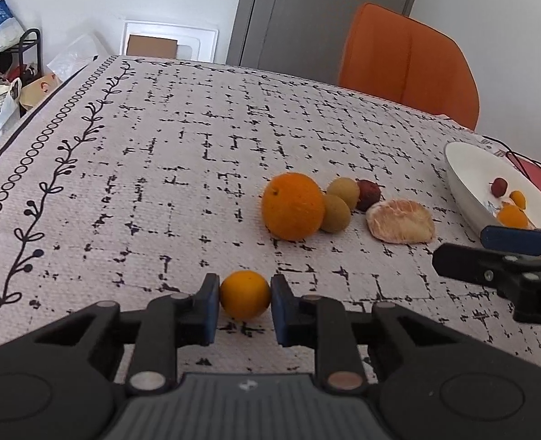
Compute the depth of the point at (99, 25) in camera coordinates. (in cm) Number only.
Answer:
129.9
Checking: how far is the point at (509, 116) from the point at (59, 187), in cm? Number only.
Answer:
130.9
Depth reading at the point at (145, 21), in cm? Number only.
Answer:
134.0
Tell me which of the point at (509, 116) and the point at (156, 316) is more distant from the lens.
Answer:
point at (509, 116)
